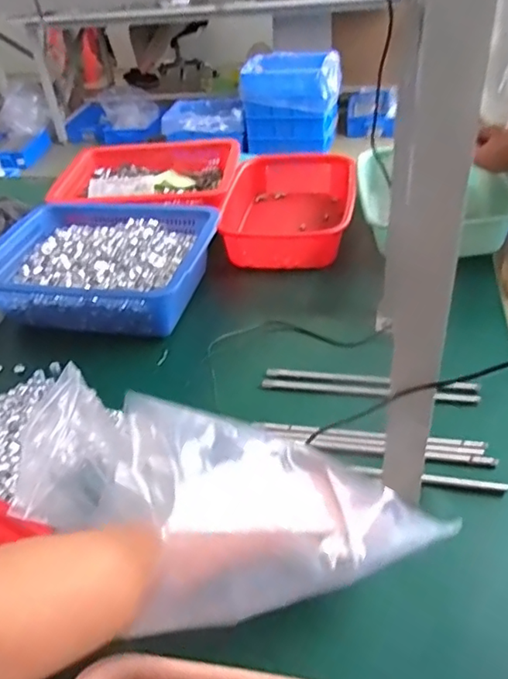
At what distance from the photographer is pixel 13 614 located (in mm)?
318

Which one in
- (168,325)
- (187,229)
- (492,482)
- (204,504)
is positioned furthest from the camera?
(187,229)

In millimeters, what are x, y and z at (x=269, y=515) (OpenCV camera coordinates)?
(11, 122, 398)

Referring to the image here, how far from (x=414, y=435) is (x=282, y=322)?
0.362 meters

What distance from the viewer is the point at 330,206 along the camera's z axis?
3.477 feet

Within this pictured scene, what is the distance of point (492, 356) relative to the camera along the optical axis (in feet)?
2.243

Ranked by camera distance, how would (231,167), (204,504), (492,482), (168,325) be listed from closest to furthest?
1. (204,504)
2. (492,482)
3. (168,325)
4. (231,167)

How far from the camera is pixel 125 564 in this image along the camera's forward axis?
35.4 centimetres

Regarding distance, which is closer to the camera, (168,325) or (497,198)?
(168,325)

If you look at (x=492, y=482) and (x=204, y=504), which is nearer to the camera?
(x=204, y=504)

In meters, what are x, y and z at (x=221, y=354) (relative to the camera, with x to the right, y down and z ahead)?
(-0.041, 0.019, 0.705)

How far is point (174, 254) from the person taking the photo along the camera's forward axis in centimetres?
79.4

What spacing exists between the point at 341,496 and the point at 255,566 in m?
0.083

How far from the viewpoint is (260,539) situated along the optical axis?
0.387 metres

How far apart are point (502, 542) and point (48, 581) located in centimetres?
38.0

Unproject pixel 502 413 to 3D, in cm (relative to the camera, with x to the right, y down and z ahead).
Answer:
(26.6, 7.9, 61.3)

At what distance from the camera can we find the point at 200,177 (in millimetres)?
1066

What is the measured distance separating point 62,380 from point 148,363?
271 millimetres

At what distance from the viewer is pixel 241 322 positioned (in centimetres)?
77.2

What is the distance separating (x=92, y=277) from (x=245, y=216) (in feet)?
1.063

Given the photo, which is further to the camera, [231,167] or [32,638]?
[231,167]

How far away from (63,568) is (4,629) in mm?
42

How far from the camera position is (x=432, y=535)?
0.428 metres
